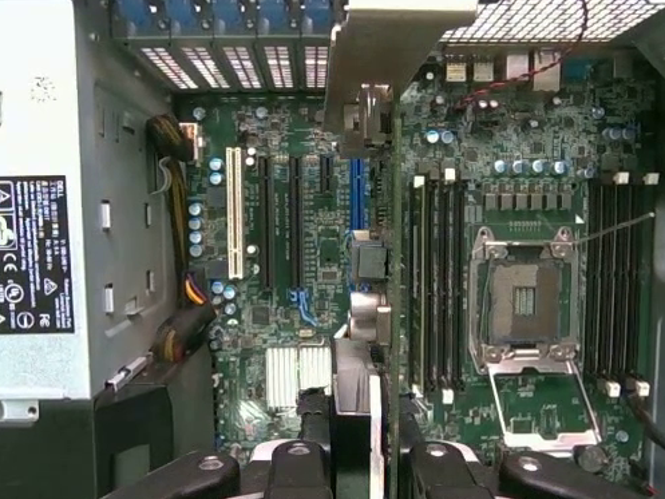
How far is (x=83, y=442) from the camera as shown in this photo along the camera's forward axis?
21.6cm

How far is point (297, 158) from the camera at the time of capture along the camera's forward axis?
348 millimetres

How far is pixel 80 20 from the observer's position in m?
0.21

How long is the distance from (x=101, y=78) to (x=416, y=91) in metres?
0.20

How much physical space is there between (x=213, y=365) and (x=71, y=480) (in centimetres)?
14.6

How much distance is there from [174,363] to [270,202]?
4.88 inches

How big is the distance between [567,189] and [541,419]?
0.16 metres

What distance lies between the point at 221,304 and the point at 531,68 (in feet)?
0.82

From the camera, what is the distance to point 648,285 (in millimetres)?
368

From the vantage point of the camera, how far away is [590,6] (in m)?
0.27

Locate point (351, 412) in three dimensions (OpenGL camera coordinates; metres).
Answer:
(0.004, -0.038, -0.123)

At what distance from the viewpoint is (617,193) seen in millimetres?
358

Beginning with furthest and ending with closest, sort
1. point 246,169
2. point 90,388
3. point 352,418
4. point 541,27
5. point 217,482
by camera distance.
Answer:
point 246,169 → point 541,27 → point 90,388 → point 352,418 → point 217,482

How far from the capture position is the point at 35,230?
8.26 inches

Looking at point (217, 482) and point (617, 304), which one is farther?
point (617, 304)

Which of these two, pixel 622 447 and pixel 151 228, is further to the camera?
pixel 622 447

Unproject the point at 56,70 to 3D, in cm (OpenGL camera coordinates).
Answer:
(-11.0, 7.1, -20.7)

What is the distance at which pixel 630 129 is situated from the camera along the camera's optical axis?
0.36 meters

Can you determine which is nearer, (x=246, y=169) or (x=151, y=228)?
(x=151, y=228)

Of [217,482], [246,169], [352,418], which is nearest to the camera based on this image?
[217,482]

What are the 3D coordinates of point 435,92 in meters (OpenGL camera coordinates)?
(0.068, 0.104, -0.351)

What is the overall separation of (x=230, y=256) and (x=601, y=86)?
274 mm

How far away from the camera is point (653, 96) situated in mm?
360
